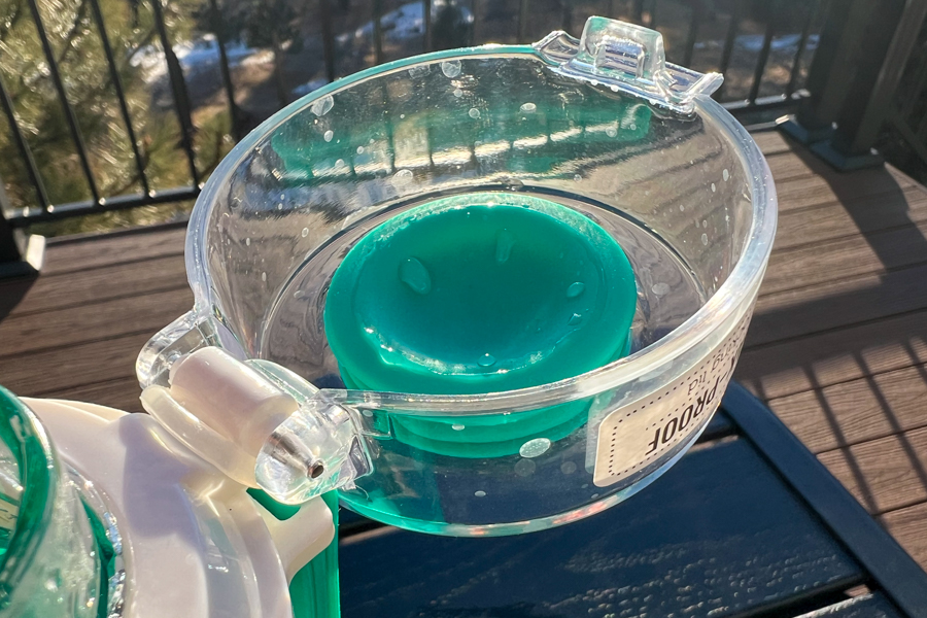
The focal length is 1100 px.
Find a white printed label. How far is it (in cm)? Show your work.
Location: (664, 413)
Opposite edges: (592, 479), (751, 314)
Span in pixels = √((751 − 592)² + (479 − 314)²) = 229 px
True span ≈ 2.1 cm
Depth = focal length × true span ÷ span in pixels = 1100 × 2.1 ÷ 229 = 10.1 cm
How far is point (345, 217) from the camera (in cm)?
13.9
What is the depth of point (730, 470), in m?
0.127
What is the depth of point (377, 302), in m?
0.114
